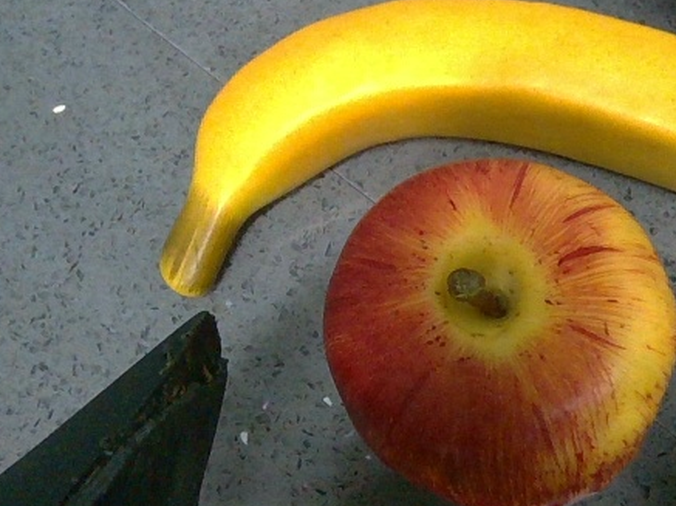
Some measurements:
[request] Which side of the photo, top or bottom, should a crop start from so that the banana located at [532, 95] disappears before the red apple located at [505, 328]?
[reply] top
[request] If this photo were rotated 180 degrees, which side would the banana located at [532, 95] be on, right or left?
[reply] left
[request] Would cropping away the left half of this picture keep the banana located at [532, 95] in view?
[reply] yes
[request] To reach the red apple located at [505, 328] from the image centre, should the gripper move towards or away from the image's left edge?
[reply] away from
